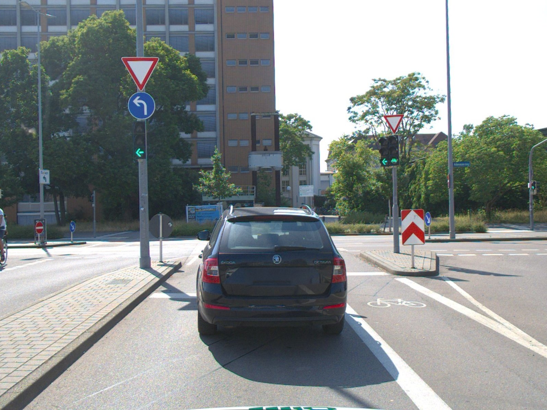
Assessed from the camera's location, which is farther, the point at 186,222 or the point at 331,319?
the point at 186,222

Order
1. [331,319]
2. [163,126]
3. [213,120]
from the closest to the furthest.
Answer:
[331,319], [163,126], [213,120]

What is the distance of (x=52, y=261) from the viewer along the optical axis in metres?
16.9

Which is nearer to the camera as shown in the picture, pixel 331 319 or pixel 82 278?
pixel 331 319

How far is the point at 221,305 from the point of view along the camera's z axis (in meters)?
5.51

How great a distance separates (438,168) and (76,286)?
128 feet

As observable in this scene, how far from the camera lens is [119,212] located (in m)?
61.3

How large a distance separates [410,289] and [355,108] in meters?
60.1

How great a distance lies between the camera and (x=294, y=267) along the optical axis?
218 inches

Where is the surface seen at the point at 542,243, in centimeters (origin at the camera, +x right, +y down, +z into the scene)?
(942, 130, 1951)

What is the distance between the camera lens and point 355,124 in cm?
6966

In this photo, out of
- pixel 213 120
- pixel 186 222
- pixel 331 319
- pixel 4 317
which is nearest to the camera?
pixel 331 319

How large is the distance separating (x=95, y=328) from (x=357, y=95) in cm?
6348

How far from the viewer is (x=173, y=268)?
12326 millimetres

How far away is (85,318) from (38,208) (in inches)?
2475

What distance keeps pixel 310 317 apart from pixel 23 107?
166ft

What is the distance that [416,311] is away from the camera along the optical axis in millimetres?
7993

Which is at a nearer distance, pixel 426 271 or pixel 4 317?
pixel 4 317

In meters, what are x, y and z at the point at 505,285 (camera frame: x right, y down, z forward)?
(4.34, 1.44, 10.41)

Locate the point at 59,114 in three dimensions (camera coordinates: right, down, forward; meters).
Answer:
(-19.40, -7.84, 49.64)

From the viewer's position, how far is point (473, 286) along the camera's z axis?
33.8ft

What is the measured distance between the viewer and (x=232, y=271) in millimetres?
5545

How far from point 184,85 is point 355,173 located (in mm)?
30512
